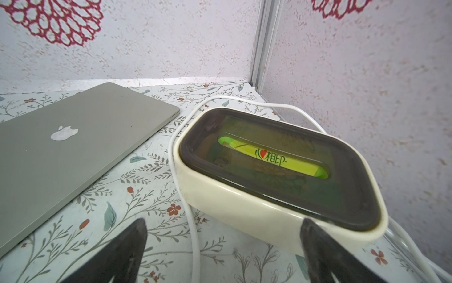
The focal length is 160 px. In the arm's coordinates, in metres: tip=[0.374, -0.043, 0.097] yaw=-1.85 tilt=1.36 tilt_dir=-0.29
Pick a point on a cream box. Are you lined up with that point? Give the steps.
Cream box: pixel (244, 208)
Where the gripper would land if lowered straight down: (220, 272)
Error right in the image ≈ 0.019 m
Error up in the image ≈ 0.031 m
Image right, in the arm's axes = (cos(yaw), sin(yaw)) = (cos(-1.85), sin(-1.85)) = (-0.276, -0.961)
Image up, in the arm's axes = (-sin(yaw), cos(yaw)) = (0.961, -0.276)
Move = error right × image right + error up × image up = 0.019 × (-0.276, -0.961) + 0.031 × (0.961, -0.276) = (0.025, -0.027) m
Goal = tip + move = (0.374, -0.043) + (0.025, -0.027) = (0.399, -0.070) m
Length of the move = √(0.025² + (-0.027)²) = 0.037 m
Lined up (within 0.02 m)? 0.037 ≥ 0.02, so no
